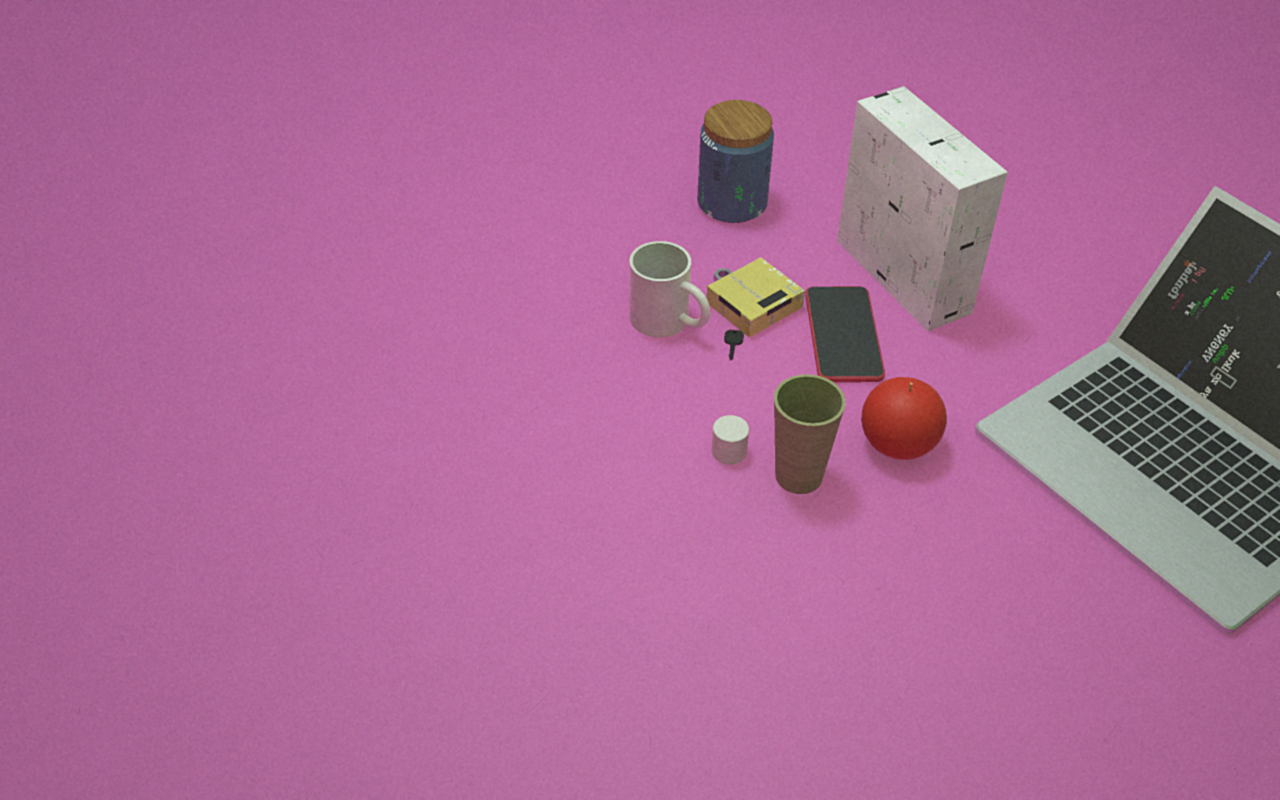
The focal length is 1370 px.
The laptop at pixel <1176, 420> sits 1.4 m from the camera.
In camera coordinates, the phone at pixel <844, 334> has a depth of 1.5 m.
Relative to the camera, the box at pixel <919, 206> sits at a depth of 1.4 m.
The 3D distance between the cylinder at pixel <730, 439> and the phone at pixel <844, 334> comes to 0.2 m.
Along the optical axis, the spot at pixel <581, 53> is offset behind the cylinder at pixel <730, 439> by 0.5 m.
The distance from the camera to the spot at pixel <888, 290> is 1.5 m.
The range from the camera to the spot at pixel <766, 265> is 1.5 m.
